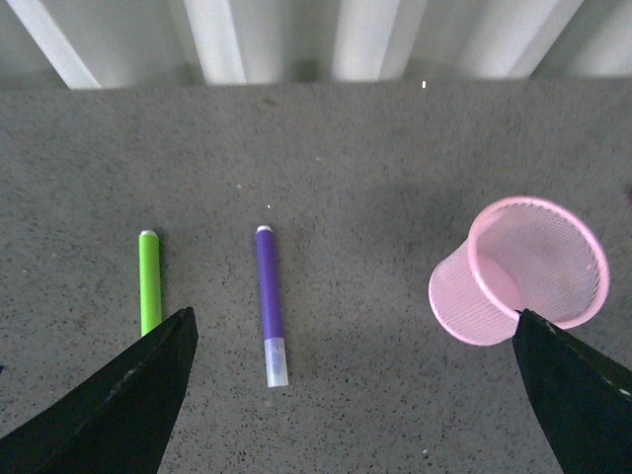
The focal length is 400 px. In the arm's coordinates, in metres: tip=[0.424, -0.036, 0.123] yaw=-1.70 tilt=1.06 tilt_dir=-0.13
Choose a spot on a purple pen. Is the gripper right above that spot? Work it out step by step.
Purple pen: pixel (267, 252)
Going straight down, the gripper lands at: (317, 422)
Offset right in the image ≈ -0.045 m
Offset up in the image ≈ 0.129 m
Image right, in the arm's axes = (cos(yaw), sin(yaw)) = (cos(-1.70), sin(-1.70)) = (-0.129, -0.992)
Image up, in the arm's axes = (-sin(yaw), cos(yaw)) = (0.992, -0.129)
Move = offset right × image right + offset up × image up = -0.045 × (-0.129, -0.992) + 0.129 × (0.992, -0.129) = (0.134, 0.028) m
Goal = tip + move = (0.424, -0.036) + (0.134, 0.028) = (0.558, -0.008) m
Distance to move = √(0.134² + 0.028²) = 0.137 m
Lined up (within 0.02 m)? 0.137 ≥ 0.02, so no
